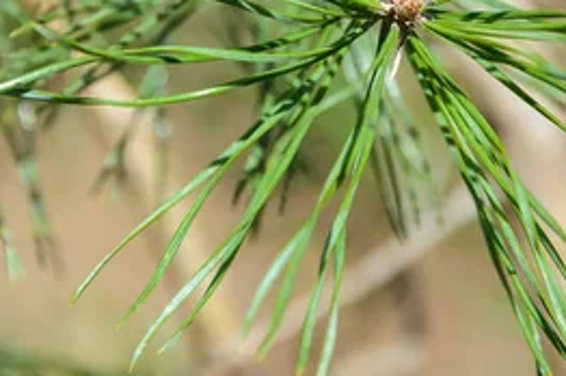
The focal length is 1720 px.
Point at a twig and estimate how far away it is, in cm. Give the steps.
Position in the image: (379, 266)
Endpoints: (238, 361), (474, 204)
Size in pixels = sqrt((474 - 238)^2 + (361 - 204)^2) = 283 px
Real size ≈ 5.4 cm
Depth = focal length * real size / size in pixels = 1720 * 5.4 / 283 = 32.8 cm
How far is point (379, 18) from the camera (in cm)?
21.2
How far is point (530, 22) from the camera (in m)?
0.210
